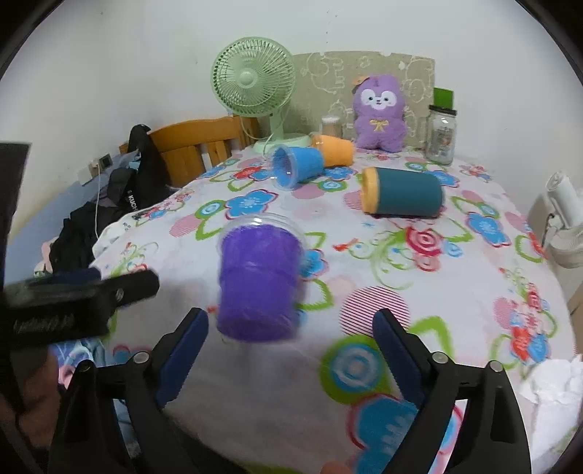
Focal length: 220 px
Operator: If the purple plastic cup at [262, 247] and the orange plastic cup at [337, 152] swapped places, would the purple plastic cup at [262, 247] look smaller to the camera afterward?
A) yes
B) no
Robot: A
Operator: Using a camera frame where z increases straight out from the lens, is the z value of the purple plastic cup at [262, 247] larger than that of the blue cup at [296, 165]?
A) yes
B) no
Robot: B
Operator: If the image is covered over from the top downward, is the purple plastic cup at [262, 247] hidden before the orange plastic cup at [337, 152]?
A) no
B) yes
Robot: A
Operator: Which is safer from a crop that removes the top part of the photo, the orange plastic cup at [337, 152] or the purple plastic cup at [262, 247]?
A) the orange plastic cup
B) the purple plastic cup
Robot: B
